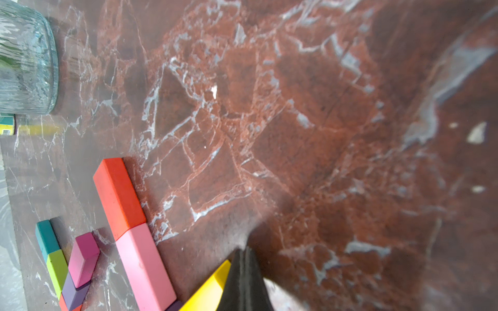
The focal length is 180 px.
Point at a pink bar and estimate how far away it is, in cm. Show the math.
Location: (140, 258)
Endpoints: (127, 277), (163, 263)
Apparent span = √((163 - 127)² + (277 - 263)²) = 39 px
Real span ≈ 3.1 cm
Distance = focal length × real span / apparent span = 180 × 3.1 / 39 = 14.3 cm
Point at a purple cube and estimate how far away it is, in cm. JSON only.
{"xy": [73, 294], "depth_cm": 21.8}
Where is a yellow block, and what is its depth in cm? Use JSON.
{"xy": [205, 300], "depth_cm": 9.8}
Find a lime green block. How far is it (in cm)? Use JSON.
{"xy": [56, 259], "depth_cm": 26.5}
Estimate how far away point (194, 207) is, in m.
0.116
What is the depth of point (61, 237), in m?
0.274
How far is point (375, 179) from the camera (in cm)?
6.6
